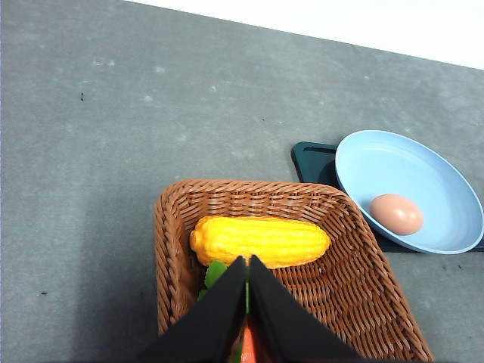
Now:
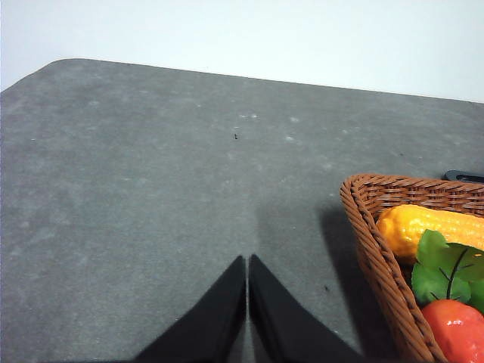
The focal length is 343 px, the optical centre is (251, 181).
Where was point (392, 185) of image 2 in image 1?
[216, 191]
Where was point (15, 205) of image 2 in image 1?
out of view
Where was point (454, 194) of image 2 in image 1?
[274, 195]
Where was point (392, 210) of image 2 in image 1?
[203, 224]
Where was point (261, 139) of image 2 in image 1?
[113, 101]
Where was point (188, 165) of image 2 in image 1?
[13, 143]
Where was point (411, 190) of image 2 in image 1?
[233, 195]
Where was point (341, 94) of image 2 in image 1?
[223, 30]
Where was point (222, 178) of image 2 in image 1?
[53, 162]
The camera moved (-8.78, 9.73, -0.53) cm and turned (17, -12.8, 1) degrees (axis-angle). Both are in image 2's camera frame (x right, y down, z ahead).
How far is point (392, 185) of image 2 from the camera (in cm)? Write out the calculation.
In image 1: (216, 191)
Lens distortion: small
Without the rotation = (216, 191) rotated by (-17, 12.8, -1) degrees = (295, 297)
Parallax in y = 297 - 185 = 112 px
Pixels from centre = 297 - 181 = 116 px
Depth = (focal length * move down - pixels from centre * move ahead) / parallax = (343 * 9.73 - 116 * (-0.53)) / 112 = (3337.39 - (-61.48)) / 112 = 3398.87 / 112 = 30.3 cm
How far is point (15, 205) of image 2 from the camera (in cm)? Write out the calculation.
In image 1: out of view, so can't triangulate
Estimated depth: about 30.9 cm
